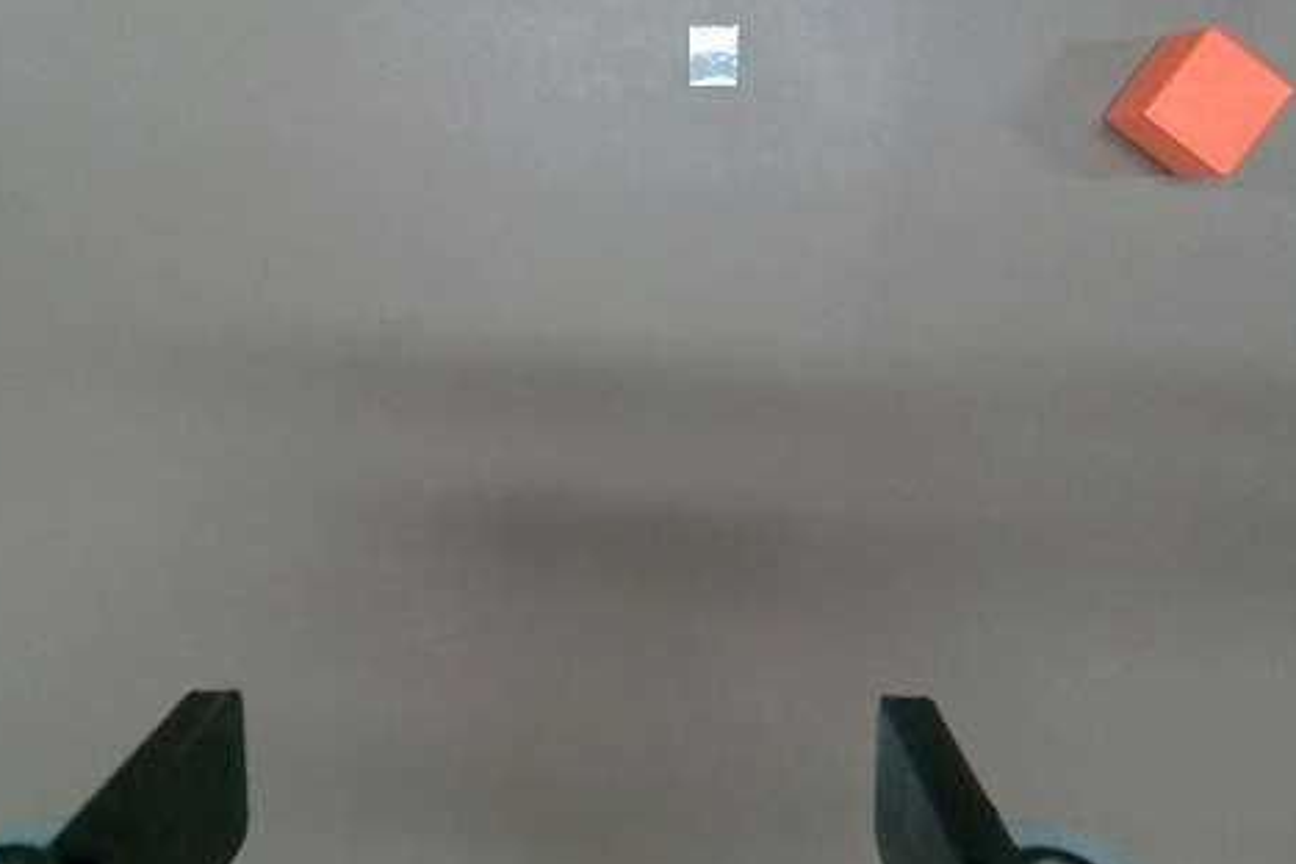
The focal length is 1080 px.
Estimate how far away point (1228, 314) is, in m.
0.54
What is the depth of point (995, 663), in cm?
57.2
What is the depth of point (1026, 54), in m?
0.52
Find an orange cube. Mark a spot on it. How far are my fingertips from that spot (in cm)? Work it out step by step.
Where the fingertips would meet: at (564, 719), depth: about 16.4 cm
Orange cube: at (1197, 103), depth: about 48.0 cm
Forward = object depth - fingertip depth = 48.0 - 16.4 = 31.6 cm
Right of the fingertips: about 26.5 cm
Down from the fingertips: about -15.7 cm
Distance = sqrt(forward^2 + right^2 + down^2) = sqrt(31.6^2 + 26.5^2 + (-15.7)^2) = 44.1 cm
